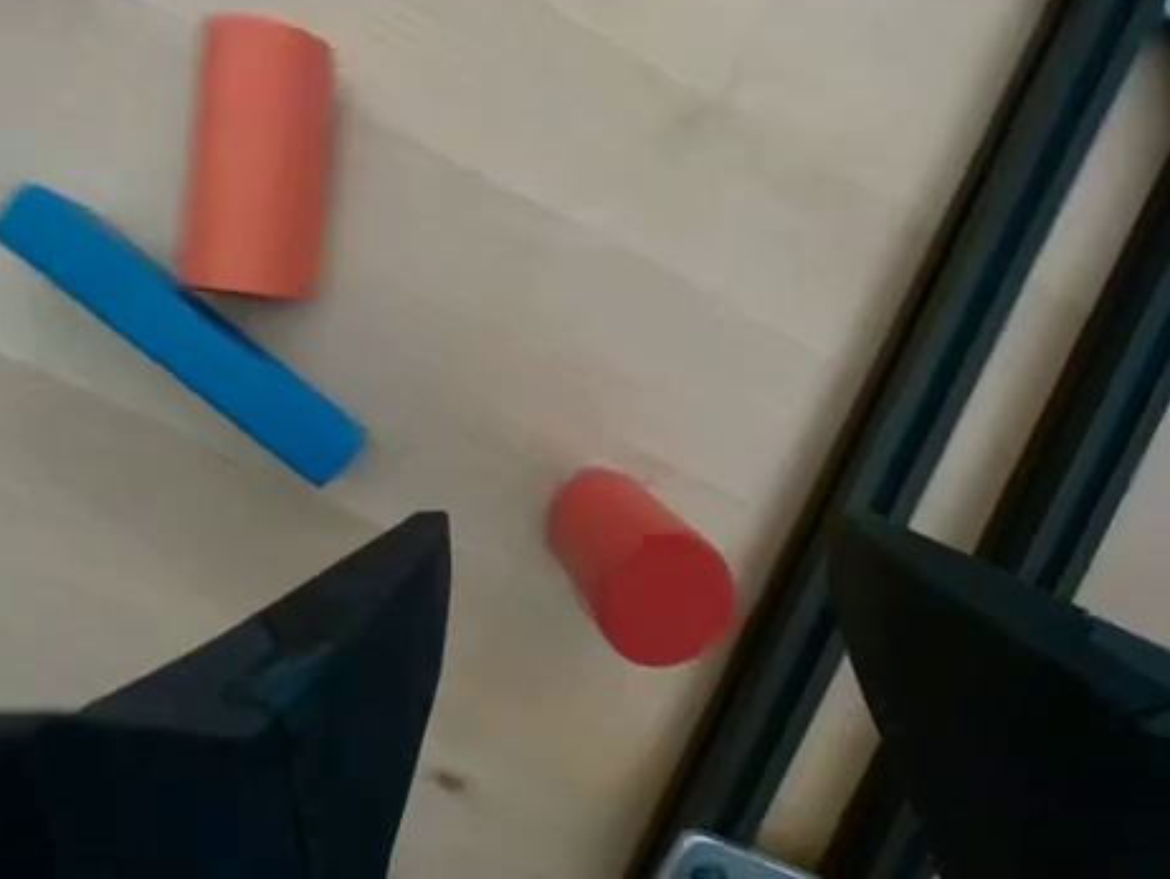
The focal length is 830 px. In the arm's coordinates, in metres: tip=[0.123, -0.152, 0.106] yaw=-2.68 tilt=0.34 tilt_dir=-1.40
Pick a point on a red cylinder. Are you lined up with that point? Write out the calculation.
Red cylinder: at (641, 568)
Going straight down, the gripper lands at: (558, 477)
Error right in the picture ≈ 0.013 m
Error up in the picture ≈ -0.013 m
Picture right, in the arm's axes = (cos(yaw), sin(yaw)) = (cos(-2.68), sin(-2.68)) = (-0.895, -0.445)
Picture up, in the arm's axes = (-sin(yaw), cos(yaw)) = (0.445, -0.895)
Move = error right × picture right + error up × picture up = 0.013 × (-0.895, -0.445) + (-0.013) × (0.445, -0.895) = (-0.017, 0.006) m
New position = tip + move = (0.123, -0.152) + (-0.017, 0.006) = (0.106, -0.146) m
Distance to move = √((-0.017)² + 0.006²) = 0.018 m
Lined up (within 0.02 m)? 0.018 < 0.02, so yes
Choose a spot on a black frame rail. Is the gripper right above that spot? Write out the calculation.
Black frame rail: at (1102, 404)
Going straight down, the gripper lands at: (558, 477)
Error right in the picture ≈ 0.150 m
Error up in the picture ≈ 0.021 m
Picture right, in the arm's axes = (cos(yaw), sin(yaw)) = (cos(-2.68), sin(-2.68)) = (-0.895, -0.445)
Picture up, in the arm's axes = (-sin(yaw), cos(yaw)) = (0.445, -0.895)
Move = error right × picture right + error up × picture up = 0.150 × (-0.895, -0.445) + 0.021 × (0.445, -0.895) = (-0.125, -0.086) m
New position = tip + move = (0.123, -0.152) + (-0.125, -0.086) = (-0.002, -0.238) m
Distance to move = √((-0.125)² + (-0.086)²) = 0.152 m
Lined up (within 0.02 m)? 0.152 ≥ 0.02, so no
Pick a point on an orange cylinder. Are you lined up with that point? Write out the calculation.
Orange cylinder: at (254, 155)
Going straight down, the gripper lands at: (558, 477)
Error right in the picture ≈ -0.071 m
Error up in the picture ≈ 0.075 m
Picture right, in the arm's axes = (cos(yaw), sin(yaw)) = (cos(-2.68), sin(-2.68)) = (-0.895, -0.445)
Picture up, in the arm's axes = (-sin(yaw), cos(yaw)) = (0.445, -0.895)
Move = error right × picture right + error up × picture up = -0.071 × (-0.895, -0.445) + 0.075 × (0.445, -0.895) = (0.097, -0.036) m
New position = tip + move = (0.123, -0.152) + (0.097, -0.036) = (0.220, -0.188) m
Distance to move = √(0.097² + (-0.036)²) = 0.103 m
Lined up (within 0.02 m)? 0.103 ≥ 0.02, so no
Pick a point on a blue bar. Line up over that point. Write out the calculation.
Blue bar: at (176, 335)
Going straight down, the gripper lands at: (558, 477)
Error right in the picture ≈ -0.087 m
Error up in the picture ≈ 0.036 m
Picture right, in the arm's axes = (cos(yaw), sin(yaw)) = (cos(-2.68), sin(-2.68)) = (-0.895, -0.445)
Picture up, in the arm's axes = (-sin(yaw), cos(yaw)) = (0.445, -0.895)
Move = error right × picture right + error up × picture up = -0.087 × (-0.895, -0.445) + 0.036 × (0.445, -0.895) = (0.094, 0.006) m
New position = tip + move = (0.123, -0.152) + (0.094, 0.006) = (0.217, -0.146) m
Distance to move = √(0.094² + 0.006²) = 0.094 m
Lined up before the move (within 0.02 m)? 0.094 ≥ 0.02, so no
